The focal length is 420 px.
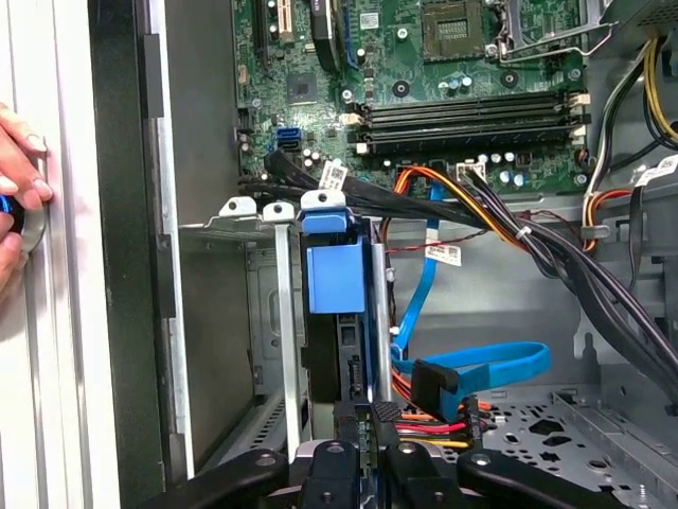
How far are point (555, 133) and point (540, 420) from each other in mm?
187

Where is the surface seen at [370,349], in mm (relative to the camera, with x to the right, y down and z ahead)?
(14, 37, 174)

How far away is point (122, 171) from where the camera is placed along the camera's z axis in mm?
154

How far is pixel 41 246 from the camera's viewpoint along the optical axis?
0.348m

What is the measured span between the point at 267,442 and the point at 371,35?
277 mm

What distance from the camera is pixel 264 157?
0.909 feet

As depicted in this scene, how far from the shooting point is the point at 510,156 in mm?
282

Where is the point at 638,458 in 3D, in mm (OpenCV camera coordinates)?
(147, 97, 202)

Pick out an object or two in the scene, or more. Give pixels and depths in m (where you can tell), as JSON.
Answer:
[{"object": "disk", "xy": [337, 276], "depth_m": 0.164}, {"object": "blue data cable", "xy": [477, 366]}]

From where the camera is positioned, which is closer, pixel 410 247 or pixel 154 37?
pixel 154 37

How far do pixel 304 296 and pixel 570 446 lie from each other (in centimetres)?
18.3

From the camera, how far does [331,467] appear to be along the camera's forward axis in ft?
0.340

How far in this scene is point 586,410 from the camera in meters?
0.284

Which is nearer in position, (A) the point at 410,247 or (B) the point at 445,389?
(B) the point at 445,389

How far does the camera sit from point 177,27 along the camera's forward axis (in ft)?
0.679

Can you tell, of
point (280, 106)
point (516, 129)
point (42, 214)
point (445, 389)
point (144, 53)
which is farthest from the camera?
point (42, 214)

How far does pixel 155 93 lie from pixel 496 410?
28.2cm

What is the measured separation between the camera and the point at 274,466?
10.4 cm
